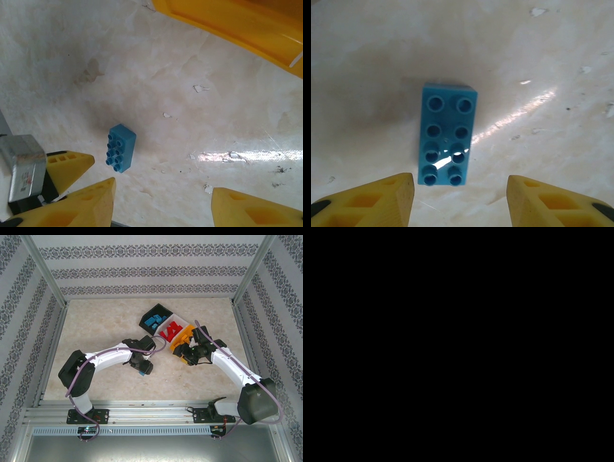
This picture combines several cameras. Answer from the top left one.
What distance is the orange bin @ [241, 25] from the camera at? ~11.5 centimetres
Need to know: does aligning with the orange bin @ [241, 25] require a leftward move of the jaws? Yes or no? No
